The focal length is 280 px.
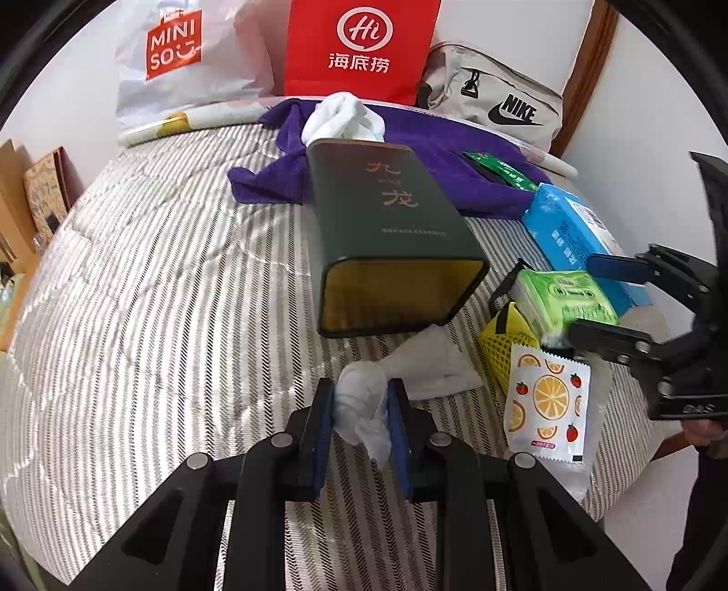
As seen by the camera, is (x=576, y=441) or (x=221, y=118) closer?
(x=576, y=441)

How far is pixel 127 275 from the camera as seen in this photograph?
5.96 inches

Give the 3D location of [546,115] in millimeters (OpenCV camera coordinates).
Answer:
(390, -419, 368)

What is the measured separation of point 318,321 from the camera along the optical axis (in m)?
0.139

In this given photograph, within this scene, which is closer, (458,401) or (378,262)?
(378,262)

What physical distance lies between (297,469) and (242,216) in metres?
0.193

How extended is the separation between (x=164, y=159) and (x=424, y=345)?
34.9 centimetres

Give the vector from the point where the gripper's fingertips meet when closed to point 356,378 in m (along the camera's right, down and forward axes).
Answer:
(-0.001, -0.006, -0.007)

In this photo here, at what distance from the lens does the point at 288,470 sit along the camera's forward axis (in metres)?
0.066

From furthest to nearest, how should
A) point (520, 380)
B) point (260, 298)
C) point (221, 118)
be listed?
point (221, 118) > point (260, 298) > point (520, 380)

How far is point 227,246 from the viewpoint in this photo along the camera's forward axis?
0.586 feet

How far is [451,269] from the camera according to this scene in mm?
120

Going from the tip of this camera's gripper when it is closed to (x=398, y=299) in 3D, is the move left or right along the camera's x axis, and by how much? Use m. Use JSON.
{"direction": "right", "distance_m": 0.019}

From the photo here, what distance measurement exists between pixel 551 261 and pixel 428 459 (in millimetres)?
257

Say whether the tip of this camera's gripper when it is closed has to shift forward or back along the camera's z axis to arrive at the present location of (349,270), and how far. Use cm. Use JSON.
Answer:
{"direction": "back", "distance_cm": 2.2}

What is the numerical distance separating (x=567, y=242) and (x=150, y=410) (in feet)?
1.132

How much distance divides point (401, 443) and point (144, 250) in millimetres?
218

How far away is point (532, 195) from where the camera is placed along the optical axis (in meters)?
0.236

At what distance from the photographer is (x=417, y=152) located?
298 millimetres

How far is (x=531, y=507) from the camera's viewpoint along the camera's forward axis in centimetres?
4.6

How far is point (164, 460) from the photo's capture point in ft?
0.329

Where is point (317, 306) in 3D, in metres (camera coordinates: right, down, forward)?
(-0.020, -0.005, 0.131)

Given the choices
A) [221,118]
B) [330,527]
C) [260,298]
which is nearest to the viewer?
[330,527]

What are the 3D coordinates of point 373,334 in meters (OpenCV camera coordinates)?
(0.008, 0.011, 0.159)

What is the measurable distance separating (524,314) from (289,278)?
152mm

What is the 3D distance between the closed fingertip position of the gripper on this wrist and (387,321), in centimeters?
4.0
